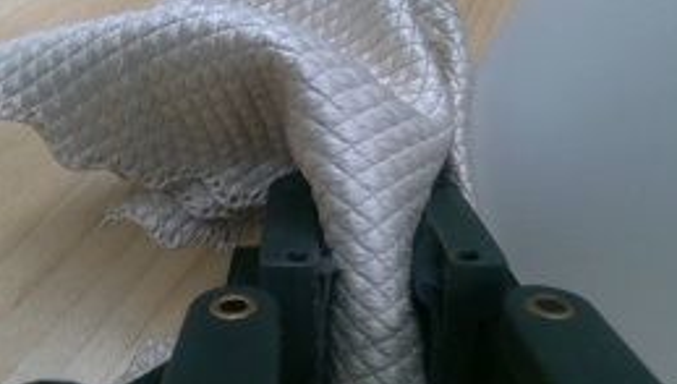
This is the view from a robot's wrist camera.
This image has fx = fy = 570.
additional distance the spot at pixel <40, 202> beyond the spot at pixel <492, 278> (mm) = 68
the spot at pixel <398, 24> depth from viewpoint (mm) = 97
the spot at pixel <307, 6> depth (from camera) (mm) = 105
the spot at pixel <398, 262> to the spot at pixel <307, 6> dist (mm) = 52
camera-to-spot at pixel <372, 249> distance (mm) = 83
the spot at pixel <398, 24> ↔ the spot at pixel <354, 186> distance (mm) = 32
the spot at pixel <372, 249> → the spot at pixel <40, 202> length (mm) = 104
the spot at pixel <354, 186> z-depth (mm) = 83
